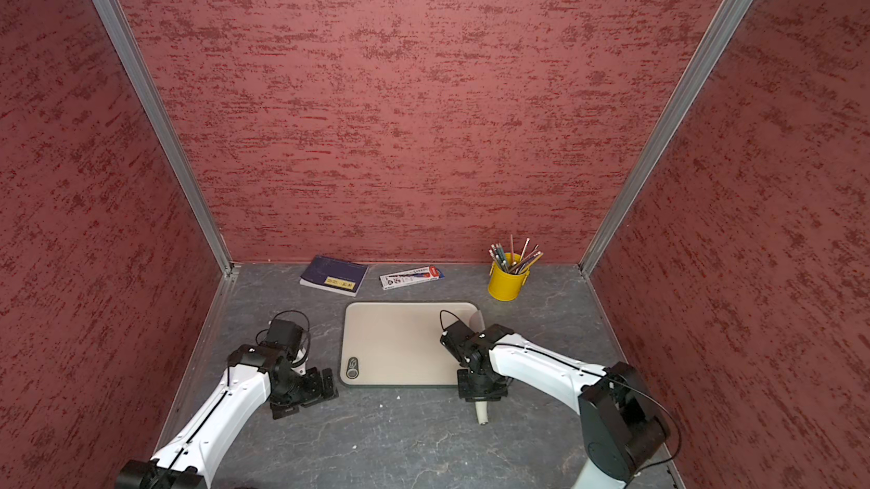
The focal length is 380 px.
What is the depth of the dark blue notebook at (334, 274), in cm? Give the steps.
Actual span ≈ 17.8 cm
Edge pixels: (307, 268), (361, 281)
Span in pixels = √((361 - 307)² + (281 - 268)²) = 56 px
Distance = focal length · actual span / span in pixels = 380 · 17.8 / 56 = 120.8 cm
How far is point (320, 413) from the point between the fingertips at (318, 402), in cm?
10.2
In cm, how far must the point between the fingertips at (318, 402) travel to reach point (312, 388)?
10.3
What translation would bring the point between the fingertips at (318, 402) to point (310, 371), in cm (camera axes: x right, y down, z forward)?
-0.1, -8.3, -7.1
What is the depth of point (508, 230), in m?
1.17
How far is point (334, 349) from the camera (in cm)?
102.7
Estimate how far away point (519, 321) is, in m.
1.10
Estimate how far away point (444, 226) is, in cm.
115.1
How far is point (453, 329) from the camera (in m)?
0.76
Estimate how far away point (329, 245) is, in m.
1.21
